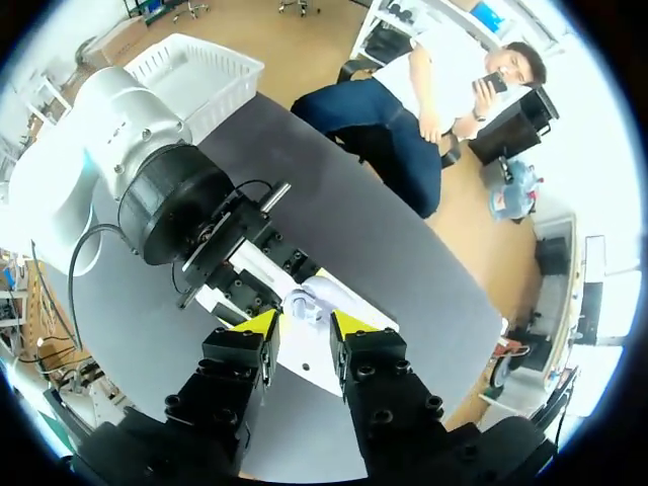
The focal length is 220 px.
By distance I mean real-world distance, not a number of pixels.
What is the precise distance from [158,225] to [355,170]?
0.333 m

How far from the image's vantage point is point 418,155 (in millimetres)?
670

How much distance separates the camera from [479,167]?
1447 mm

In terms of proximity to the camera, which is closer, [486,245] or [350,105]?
[350,105]

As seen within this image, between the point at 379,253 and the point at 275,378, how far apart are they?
0.265m

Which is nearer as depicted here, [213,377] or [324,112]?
[213,377]

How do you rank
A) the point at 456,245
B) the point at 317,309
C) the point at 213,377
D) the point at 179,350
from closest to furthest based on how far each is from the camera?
the point at 213,377 < the point at 317,309 < the point at 179,350 < the point at 456,245

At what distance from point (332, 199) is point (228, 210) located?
0.221 metres

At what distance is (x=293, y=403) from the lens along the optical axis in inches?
11.05

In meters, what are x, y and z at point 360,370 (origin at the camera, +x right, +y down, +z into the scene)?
(0.019, 0.054, 0.072)

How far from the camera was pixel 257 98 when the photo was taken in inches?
13.60

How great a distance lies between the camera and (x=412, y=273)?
0.348 metres

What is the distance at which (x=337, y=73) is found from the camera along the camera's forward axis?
4.362 ft

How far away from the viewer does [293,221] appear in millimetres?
325

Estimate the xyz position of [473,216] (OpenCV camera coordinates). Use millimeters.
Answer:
(1268, -157, 1337)

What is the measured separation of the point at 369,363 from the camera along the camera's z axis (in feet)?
0.249

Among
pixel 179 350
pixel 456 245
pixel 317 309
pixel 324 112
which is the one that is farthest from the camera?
pixel 456 245

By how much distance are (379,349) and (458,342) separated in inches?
17.44

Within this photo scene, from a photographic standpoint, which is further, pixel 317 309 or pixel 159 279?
pixel 159 279

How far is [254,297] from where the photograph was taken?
0.498 feet

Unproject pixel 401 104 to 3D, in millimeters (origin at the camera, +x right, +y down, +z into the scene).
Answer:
(349, -515, 673)

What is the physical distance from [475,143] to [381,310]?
2011 mm

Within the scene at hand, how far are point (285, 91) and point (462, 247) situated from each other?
5.447ft
